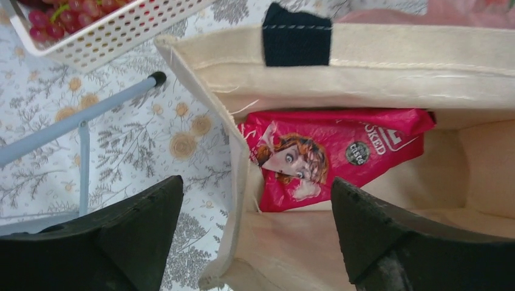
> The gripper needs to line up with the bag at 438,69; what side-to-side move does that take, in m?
It's 0.112 metres to the right.
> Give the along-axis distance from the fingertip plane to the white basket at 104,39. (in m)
0.259 metres along the approach axis.
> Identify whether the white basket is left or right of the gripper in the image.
Left for the white basket.
